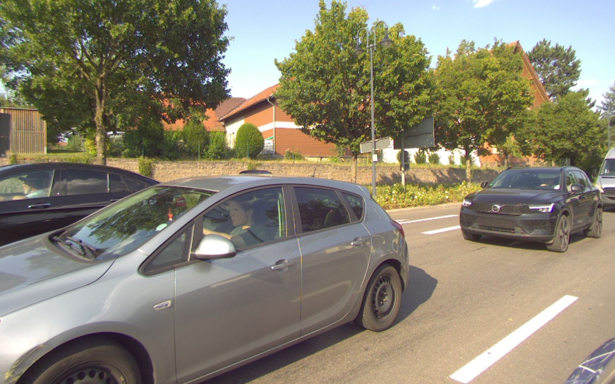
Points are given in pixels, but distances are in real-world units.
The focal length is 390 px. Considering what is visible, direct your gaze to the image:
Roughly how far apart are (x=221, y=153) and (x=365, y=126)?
993 centimetres

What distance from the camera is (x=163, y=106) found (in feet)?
32.4

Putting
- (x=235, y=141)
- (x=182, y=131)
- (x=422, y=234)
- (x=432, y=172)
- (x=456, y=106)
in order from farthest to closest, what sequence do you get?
(x=432, y=172) > (x=235, y=141) > (x=182, y=131) > (x=456, y=106) > (x=422, y=234)

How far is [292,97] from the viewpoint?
56.0ft

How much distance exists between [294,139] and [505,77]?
14849mm

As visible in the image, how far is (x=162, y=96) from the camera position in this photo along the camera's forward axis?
10106mm

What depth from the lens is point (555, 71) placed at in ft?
149

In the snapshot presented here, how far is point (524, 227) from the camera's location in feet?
25.5

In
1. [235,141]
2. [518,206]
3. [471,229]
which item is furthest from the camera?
[235,141]

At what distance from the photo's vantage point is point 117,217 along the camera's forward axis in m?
3.40

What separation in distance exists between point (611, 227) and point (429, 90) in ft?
27.6

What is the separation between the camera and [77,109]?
990 centimetres

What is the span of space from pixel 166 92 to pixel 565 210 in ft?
33.6

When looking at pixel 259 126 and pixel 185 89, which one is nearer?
pixel 185 89

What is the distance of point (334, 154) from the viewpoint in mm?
32403

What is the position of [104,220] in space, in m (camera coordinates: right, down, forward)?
(-1.69, 0.23, 3.16)

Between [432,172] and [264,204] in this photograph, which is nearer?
[264,204]

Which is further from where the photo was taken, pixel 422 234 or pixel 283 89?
pixel 283 89

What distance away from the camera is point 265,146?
29876 mm

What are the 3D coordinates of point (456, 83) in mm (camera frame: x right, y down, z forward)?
(8589, -6064, 23285)

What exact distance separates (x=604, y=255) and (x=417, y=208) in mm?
8296

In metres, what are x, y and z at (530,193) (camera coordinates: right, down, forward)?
(4.22, 0.02, 7.89)

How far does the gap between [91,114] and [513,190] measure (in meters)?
10.4
